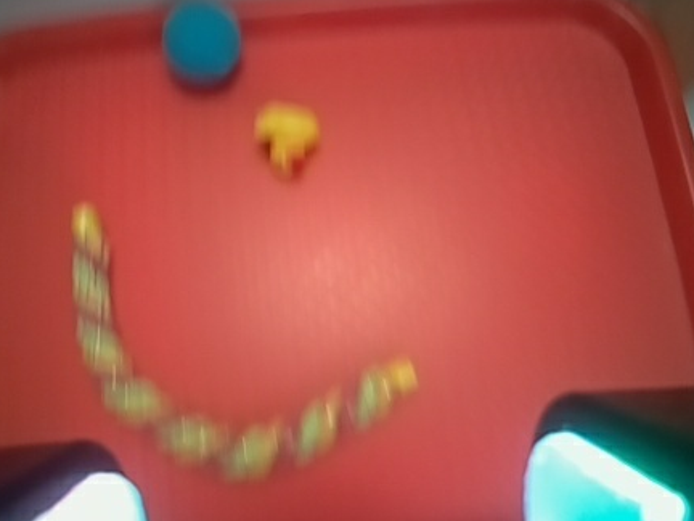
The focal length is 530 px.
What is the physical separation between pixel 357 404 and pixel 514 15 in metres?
0.23

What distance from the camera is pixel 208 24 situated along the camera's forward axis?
285 millimetres

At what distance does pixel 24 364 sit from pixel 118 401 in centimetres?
5.5

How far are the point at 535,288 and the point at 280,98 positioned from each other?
0.17 meters

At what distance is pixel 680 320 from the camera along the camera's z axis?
0.28 metres

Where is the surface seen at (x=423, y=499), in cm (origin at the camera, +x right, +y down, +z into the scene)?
(3.8, 11.7, 25.4)

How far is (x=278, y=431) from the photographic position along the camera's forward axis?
0.26 metres

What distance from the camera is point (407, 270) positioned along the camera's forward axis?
0.913ft

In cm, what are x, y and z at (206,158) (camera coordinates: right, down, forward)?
(-7.6, -5.6, 28.9)

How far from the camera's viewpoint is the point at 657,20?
291 mm

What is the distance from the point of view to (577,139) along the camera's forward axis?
295 millimetres

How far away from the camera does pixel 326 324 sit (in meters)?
0.27

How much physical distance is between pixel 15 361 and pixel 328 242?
176 mm

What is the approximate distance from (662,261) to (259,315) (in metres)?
0.22

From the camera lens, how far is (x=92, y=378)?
265 millimetres

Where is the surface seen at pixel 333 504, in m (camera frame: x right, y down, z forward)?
(-0.007, 0.119, 0.253)

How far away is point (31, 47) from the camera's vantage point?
0.29 metres

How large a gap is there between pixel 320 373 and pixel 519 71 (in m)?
0.20
